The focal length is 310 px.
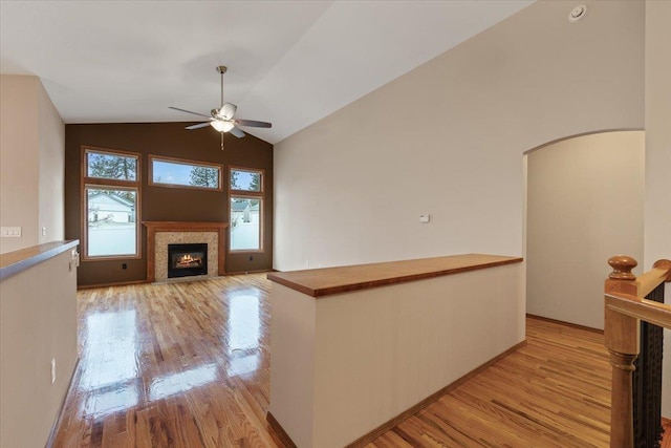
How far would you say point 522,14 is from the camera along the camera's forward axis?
317cm

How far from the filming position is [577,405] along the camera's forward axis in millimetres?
2203

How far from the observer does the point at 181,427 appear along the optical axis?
1.94 m

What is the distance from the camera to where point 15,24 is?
9.22 ft

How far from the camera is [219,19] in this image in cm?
332

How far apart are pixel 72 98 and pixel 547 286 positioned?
736 centimetres

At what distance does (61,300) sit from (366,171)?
13.9 feet

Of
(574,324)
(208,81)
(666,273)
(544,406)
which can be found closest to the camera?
(666,273)

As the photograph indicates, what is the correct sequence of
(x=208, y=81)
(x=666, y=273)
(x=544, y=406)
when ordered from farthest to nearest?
(x=208, y=81)
(x=544, y=406)
(x=666, y=273)

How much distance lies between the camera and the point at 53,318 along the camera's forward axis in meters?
1.93

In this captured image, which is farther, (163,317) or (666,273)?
(163,317)

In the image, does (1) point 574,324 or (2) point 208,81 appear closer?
(1) point 574,324

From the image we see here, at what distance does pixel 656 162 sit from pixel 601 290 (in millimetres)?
2356

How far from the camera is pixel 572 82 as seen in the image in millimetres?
2879

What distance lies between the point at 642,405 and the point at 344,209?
4.78m

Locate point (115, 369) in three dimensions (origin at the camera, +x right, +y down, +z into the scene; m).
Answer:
(-1.93, 1.28, 2.68)

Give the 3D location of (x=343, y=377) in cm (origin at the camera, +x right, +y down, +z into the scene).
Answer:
(4, 84, 167)

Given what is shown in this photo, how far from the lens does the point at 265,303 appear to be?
493cm

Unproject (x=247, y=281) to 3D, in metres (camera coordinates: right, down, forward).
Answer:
(-1.93, 1.27, 6.74)

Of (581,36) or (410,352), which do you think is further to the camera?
(581,36)

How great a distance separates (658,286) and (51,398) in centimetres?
359

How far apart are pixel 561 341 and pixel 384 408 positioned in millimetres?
2677

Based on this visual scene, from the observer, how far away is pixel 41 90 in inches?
157
